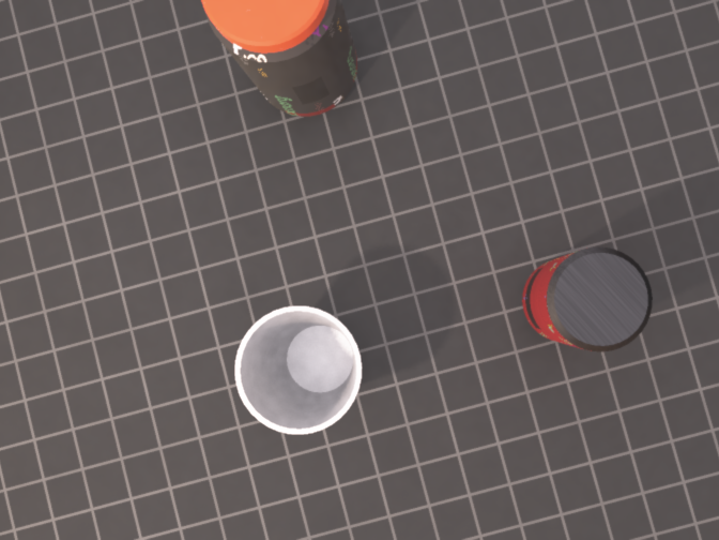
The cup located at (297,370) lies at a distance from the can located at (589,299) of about 0.243 m.
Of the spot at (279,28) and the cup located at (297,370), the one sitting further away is the cup located at (297,370).
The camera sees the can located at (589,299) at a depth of 0.418 m.
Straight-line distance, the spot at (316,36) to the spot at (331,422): 0.249 m.
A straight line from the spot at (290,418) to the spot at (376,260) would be 0.147 m long.
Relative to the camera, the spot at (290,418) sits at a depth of 0.481 m.
